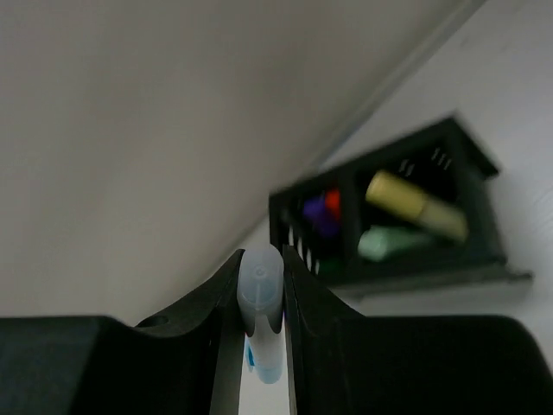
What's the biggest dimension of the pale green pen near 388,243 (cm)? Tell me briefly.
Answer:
About 4.9 centimetres, I think.
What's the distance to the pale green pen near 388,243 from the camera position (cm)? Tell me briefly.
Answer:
Roughly 24.0 centimetres.
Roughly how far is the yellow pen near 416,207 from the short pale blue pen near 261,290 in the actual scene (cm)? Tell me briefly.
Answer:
Roughly 16.8 centimetres in a straight line.
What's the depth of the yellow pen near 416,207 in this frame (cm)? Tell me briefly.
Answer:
Estimated at 24.1 centimetres.
